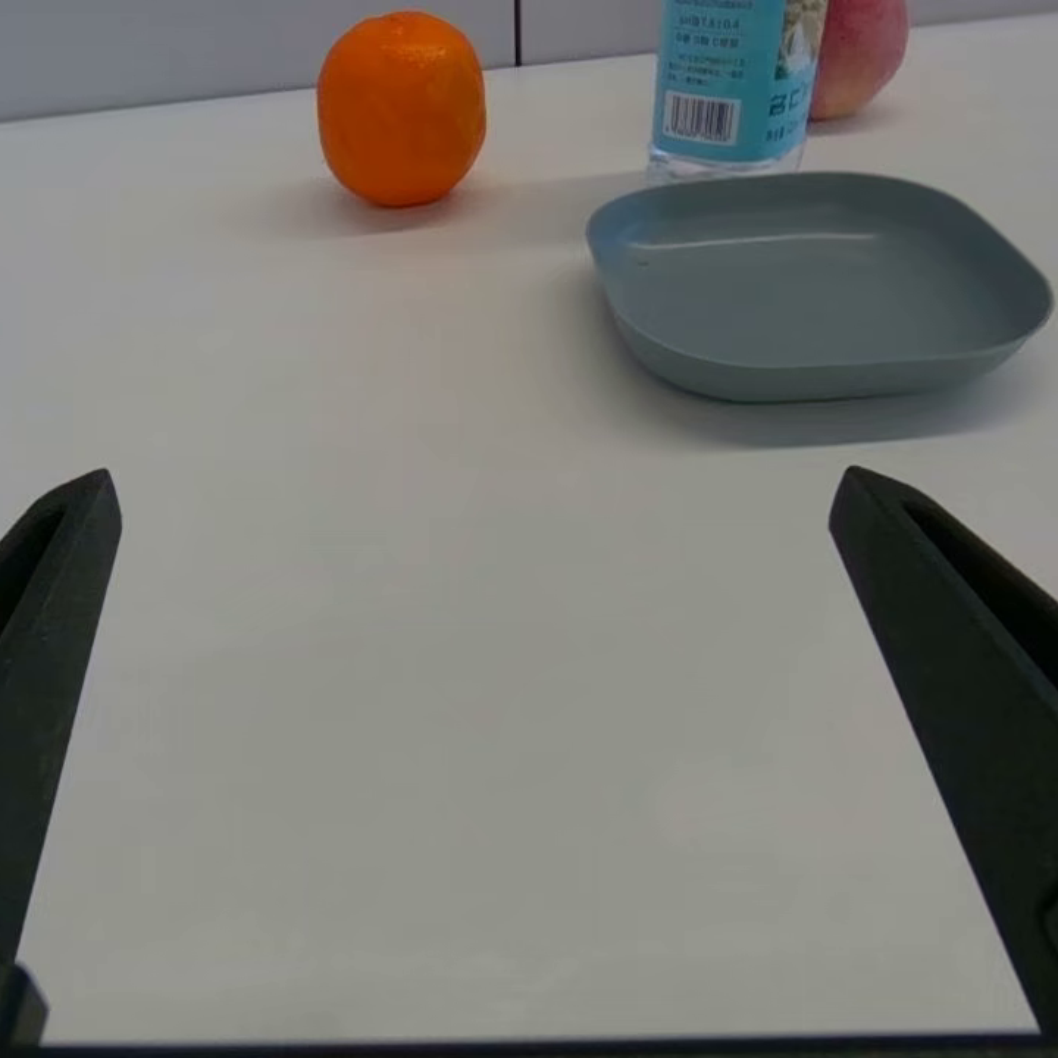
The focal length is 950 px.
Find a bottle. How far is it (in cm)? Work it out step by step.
Pixel: (738, 49)
Endpoints: (657, 83), (810, 95)
Size in pixels = √((810 - 657)² + (95 - 83)²) = 153 px
True size ≈ 6.0 cm
Distance = focal length · true size / size in pixels = 950 · 6.0 / 153 = 37.3 cm
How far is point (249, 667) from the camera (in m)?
0.23
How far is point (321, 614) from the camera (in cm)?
24.3
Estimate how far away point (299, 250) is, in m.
0.41
